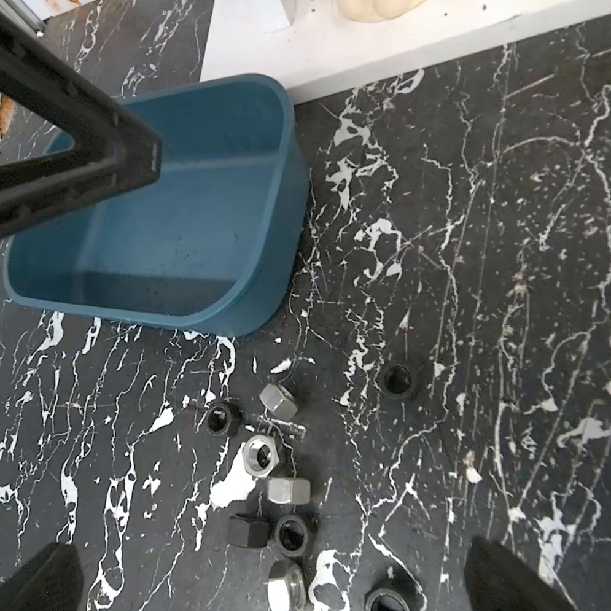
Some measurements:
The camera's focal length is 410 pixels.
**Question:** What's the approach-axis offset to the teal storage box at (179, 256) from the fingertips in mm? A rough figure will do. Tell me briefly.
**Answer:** 268 mm or so.

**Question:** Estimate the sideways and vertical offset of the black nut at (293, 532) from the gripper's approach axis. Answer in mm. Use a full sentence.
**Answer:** The gripper should go 10 mm to the right and 118 mm down.

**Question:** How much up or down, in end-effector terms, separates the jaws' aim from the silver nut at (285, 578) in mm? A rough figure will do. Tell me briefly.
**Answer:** It's 117 mm down.

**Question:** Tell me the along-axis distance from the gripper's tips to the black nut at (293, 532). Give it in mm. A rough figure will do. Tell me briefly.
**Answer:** 102 mm from the fingertips.

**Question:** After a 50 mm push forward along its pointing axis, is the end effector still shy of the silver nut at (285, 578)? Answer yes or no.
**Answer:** yes

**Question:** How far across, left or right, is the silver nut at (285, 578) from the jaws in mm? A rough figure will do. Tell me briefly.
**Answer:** For the silver nut at (285, 578): 5 mm to the right.

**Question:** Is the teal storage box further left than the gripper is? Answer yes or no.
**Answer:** yes

